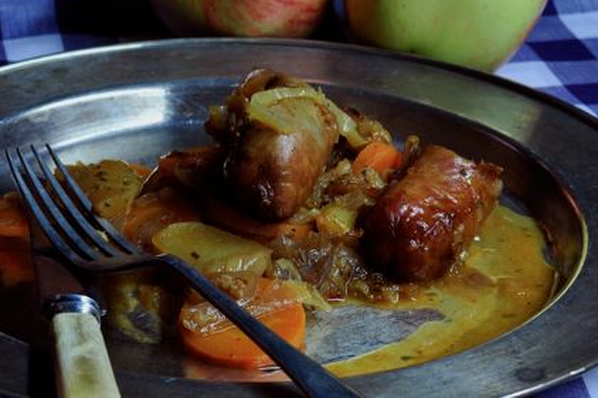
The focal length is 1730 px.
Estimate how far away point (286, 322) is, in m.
0.537
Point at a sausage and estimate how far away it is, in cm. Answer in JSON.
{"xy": [274, 152], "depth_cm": 55.2}
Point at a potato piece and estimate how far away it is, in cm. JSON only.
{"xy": [211, 248], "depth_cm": 55.6}
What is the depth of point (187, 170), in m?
0.592
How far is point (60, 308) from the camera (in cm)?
50.6
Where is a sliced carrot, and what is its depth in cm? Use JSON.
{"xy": [237, 340], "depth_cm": 52.5}
